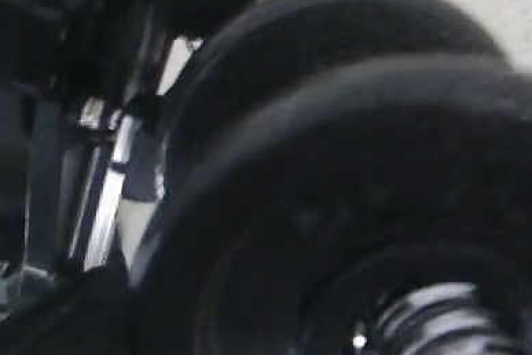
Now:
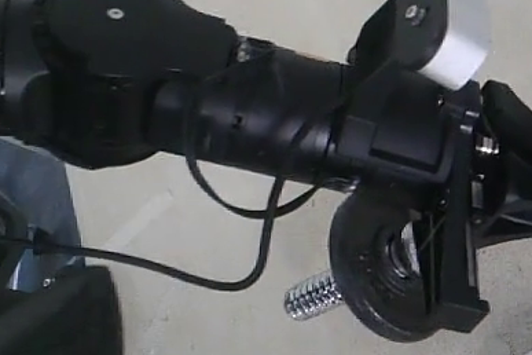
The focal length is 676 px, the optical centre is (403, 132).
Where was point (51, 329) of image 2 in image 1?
on the gripper
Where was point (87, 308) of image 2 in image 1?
on the gripper
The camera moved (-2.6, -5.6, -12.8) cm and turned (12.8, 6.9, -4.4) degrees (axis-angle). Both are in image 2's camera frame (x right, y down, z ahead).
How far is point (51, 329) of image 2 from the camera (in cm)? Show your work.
In image 1: it moves with the camera, so can't triangulate
Depth ≈ 9.7 cm
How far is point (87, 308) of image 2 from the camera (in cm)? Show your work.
In image 1: it moves with the camera, so can't triangulate
Depth ≈ 10.7 cm
